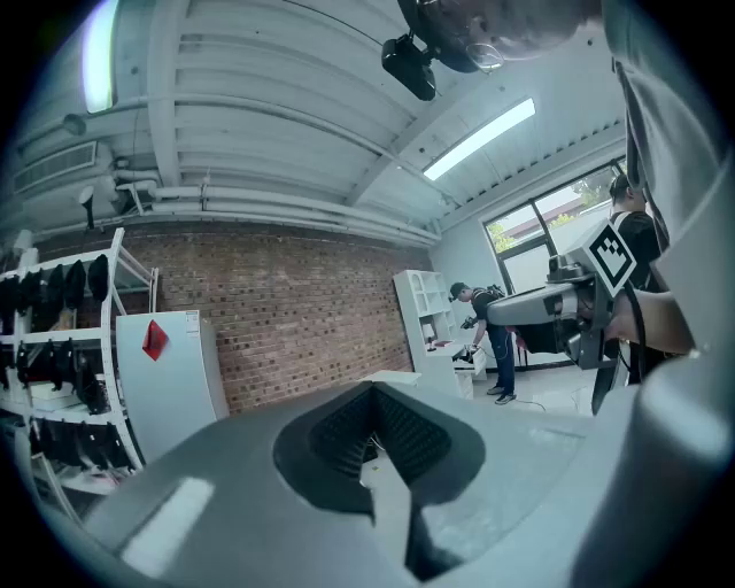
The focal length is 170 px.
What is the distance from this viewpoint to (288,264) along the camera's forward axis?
1635mm

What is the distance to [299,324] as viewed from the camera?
1545 mm

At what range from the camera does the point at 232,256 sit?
1.32m

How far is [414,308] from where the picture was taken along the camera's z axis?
2.13 m

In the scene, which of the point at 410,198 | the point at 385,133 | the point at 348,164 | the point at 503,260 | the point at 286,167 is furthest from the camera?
the point at 503,260

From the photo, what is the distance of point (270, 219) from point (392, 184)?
1.47m

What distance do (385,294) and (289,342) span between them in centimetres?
132.0

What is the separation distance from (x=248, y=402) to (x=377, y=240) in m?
2.45

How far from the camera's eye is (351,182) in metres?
1.79

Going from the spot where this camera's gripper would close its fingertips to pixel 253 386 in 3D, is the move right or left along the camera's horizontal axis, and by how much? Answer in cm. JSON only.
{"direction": "left", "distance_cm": 97.1}

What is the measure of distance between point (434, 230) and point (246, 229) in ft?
9.28

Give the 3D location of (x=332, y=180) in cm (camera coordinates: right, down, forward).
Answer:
(-42.9, -126.8, 170.5)

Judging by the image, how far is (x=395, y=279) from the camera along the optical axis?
2353mm

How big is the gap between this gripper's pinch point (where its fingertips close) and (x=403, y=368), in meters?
2.24

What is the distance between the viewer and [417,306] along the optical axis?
212.9 cm

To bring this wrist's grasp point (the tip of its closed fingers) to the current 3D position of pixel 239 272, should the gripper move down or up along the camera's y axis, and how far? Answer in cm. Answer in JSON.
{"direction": "up", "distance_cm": 24.7}

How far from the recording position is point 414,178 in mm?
1891

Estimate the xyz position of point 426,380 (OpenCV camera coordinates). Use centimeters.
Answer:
(70.2, 109.4, 200.0)

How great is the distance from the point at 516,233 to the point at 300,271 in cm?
331.3

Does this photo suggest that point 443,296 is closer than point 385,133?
No

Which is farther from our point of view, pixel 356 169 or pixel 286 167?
pixel 356 169

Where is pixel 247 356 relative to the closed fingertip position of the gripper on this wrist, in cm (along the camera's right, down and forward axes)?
(-102.4, 46.1, 109.5)

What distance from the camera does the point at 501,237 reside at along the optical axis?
8.217 feet

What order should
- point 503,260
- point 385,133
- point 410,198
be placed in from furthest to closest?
point 503,260, point 410,198, point 385,133

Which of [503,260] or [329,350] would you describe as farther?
[503,260]

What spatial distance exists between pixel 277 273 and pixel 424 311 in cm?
177.1

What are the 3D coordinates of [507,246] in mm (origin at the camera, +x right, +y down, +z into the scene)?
(2319, -820, 2455)
